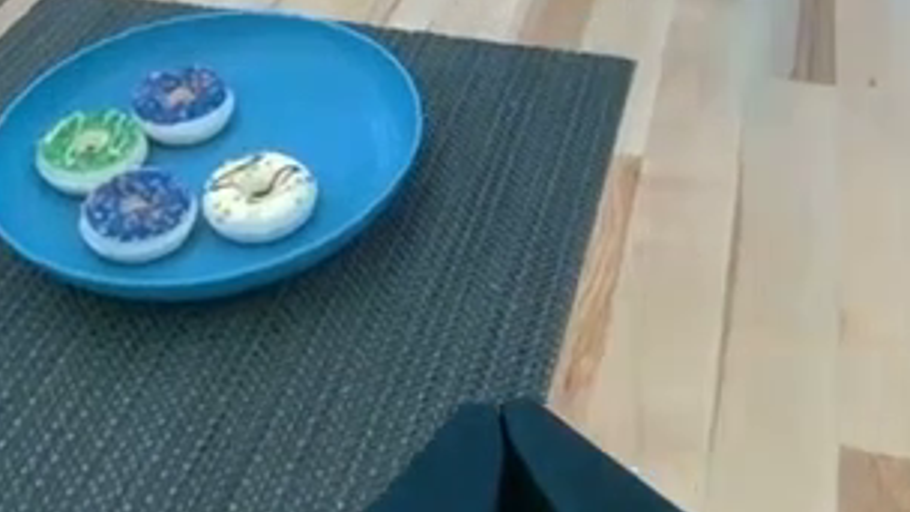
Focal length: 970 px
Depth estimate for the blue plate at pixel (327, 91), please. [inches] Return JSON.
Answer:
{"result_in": 19.0}
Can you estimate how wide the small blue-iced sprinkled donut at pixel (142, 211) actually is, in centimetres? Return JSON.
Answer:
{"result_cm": 4.6}
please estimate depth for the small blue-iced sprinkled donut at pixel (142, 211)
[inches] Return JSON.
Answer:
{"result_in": 16.2}
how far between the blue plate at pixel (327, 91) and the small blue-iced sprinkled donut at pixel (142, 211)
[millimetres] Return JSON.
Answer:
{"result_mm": 121}
